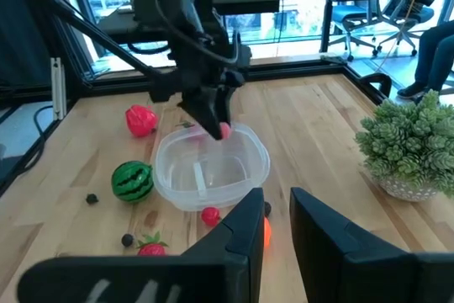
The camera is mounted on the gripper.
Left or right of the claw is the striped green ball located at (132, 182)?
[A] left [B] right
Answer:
A
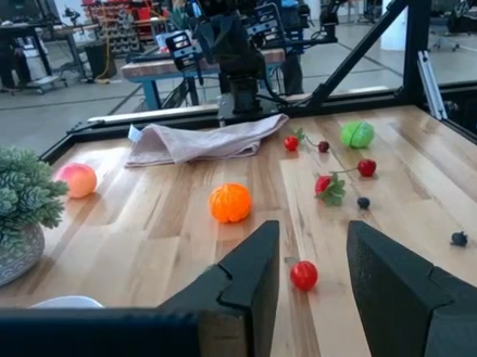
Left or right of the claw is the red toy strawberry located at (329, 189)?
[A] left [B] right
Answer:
B
